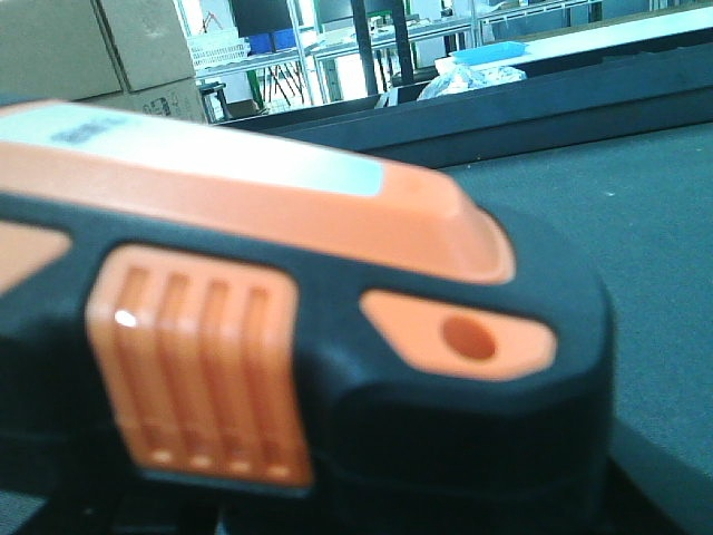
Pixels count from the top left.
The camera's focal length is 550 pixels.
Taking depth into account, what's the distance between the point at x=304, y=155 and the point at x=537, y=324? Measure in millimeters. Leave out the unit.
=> 44
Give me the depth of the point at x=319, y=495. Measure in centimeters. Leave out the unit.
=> 6.6
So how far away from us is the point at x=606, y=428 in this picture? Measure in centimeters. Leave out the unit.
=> 6.3
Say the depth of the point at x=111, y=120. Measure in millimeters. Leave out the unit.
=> 88
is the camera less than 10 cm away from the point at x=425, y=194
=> yes
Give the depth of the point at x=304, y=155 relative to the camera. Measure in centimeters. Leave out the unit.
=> 8.7
